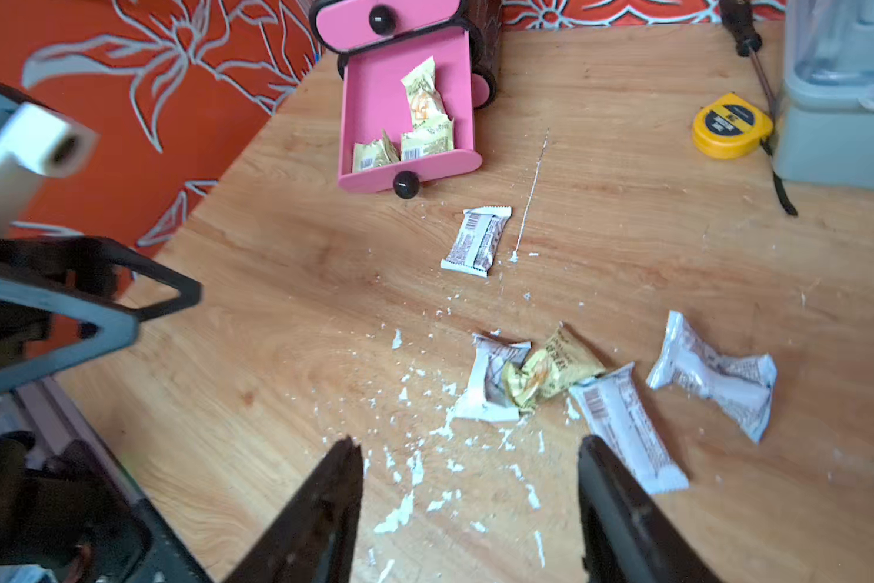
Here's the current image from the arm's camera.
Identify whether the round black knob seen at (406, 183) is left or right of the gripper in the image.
Hmm, left.

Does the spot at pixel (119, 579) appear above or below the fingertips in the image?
The spot at pixel (119, 579) appears below the fingertips in the image.

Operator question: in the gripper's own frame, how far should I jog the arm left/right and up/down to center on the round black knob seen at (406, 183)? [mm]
It's 73 mm to the left and 63 mm down.

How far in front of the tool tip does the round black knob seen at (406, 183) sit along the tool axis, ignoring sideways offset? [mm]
Still 365 mm.

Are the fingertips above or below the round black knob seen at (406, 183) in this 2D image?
In the 2D image, the fingertips are below the round black knob seen at (406, 183).

